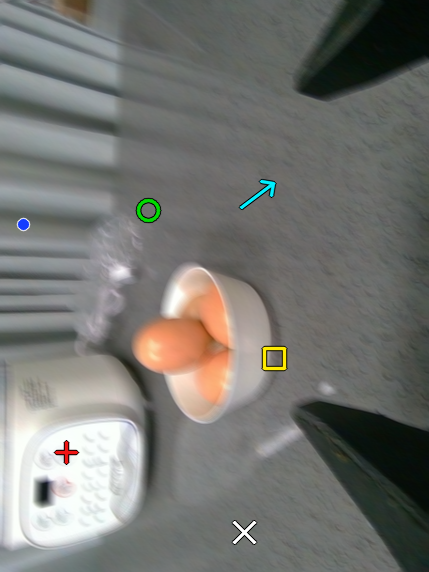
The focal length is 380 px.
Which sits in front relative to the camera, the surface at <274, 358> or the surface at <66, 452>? The surface at <274, 358>
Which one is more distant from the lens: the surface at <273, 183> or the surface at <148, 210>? The surface at <148, 210>
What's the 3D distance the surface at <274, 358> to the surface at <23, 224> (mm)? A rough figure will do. 547 mm
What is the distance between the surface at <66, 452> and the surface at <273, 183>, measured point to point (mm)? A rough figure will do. 357 mm
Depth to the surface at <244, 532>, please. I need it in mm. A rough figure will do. 306 mm
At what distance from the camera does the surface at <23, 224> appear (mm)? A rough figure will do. 644 mm
